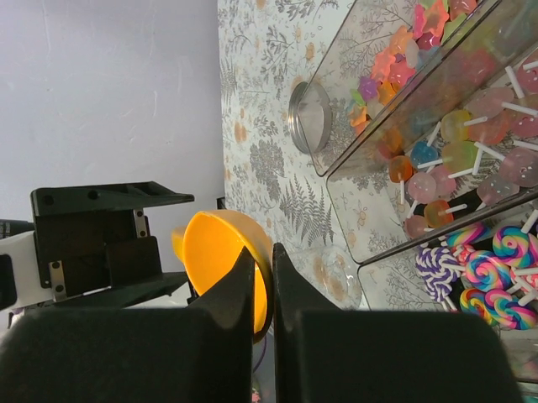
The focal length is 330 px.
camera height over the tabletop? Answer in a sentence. The lens's height over the tabletop is 8.3 inches.
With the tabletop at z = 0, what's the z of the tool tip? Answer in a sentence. The tool tip's height over the tabletop is 6.4 inches.
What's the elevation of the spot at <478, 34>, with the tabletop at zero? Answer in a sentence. Relative to the tabletop, the height of the spot at <478, 34> is 2.1 inches.
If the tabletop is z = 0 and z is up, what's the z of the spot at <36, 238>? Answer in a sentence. Measured up from the tabletop, the spot at <36, 238> is at 11.5 inches.
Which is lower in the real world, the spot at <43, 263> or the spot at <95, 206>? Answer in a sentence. The one that's lower is the spot at <95, 206>.
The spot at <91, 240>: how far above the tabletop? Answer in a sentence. Measured up from the tabletop, the spot at <91, 240> is at 10.0 inches.
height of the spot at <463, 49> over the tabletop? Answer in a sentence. Measured up from the tabletop, the spot at <463, 49> is at 2.1 inches.
